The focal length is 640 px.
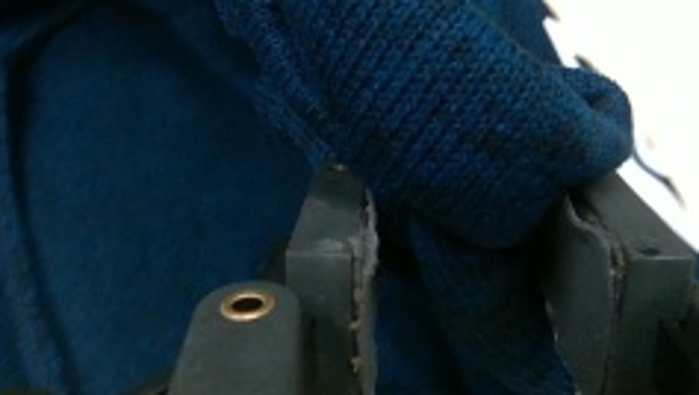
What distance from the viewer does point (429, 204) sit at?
3.56 inches

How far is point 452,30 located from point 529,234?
35mm

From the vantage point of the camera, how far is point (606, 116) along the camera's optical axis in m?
0.094

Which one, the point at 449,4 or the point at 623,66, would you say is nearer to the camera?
the point at 449,4

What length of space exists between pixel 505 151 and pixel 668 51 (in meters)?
0.178

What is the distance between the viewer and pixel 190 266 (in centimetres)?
20.0

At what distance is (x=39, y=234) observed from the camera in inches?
8.09

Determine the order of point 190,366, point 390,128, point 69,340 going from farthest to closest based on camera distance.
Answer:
point 69,340
point 390,128
point 190,366

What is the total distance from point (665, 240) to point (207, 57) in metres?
0.177

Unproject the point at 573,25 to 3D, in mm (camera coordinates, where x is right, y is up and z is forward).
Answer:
(85, 65, 233)

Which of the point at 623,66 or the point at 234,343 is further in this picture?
the point at 623,66

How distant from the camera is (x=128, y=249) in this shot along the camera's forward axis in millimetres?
203

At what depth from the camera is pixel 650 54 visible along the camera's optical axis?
225 millimetres

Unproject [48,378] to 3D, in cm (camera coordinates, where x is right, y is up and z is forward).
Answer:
(-8.0, -4.8, 18.1)

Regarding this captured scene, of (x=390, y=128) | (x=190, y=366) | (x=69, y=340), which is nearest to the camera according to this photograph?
(x=190, y=366)

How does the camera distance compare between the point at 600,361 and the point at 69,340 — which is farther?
the point at 69,340

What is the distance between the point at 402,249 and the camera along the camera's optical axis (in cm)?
11.6

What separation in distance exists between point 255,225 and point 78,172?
0.061 m

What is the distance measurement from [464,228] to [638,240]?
0.025m

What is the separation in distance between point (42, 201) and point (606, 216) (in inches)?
7.20

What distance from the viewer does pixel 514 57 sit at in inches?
3.18

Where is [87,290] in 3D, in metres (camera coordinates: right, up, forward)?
(-0.077, -0.027, 0.198)

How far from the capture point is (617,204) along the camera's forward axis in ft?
0.273
